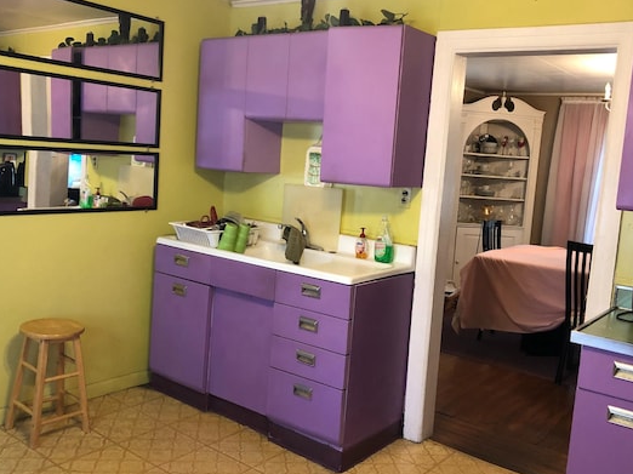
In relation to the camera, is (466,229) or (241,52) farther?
(466,229)

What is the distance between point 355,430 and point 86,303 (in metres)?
1.60

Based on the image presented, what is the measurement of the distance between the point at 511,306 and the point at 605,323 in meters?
2.49

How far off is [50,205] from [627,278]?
9.02 feet

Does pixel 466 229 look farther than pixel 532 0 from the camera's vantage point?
Yes

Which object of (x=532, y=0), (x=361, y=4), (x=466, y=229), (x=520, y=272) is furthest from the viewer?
(x=466, y=229)

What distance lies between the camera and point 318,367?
3.03 meters

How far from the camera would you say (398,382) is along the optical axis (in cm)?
334

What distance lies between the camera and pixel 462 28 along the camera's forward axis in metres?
3.13

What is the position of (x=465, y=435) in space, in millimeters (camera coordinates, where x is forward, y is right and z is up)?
(3504, 803, -1074)

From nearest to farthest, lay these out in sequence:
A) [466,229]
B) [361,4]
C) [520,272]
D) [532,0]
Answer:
[532,0] → [361,4] → [520,272] → [466,229]

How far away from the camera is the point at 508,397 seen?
4.15 metres

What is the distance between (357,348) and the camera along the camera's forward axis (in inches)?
118

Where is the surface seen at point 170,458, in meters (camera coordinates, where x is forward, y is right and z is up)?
(3.04, -0.68, -1.03)

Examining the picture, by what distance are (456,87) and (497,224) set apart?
356 centimetres

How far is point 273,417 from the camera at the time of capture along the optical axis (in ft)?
10.6

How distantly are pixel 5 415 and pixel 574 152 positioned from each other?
598 centimetres

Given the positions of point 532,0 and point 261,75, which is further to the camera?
point 261,75

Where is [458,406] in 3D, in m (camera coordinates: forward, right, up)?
(3.91, 0.86, -1.02)

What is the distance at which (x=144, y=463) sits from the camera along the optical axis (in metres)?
2.97

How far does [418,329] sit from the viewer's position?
132 inches

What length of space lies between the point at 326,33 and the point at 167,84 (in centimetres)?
103

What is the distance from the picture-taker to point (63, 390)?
333cm
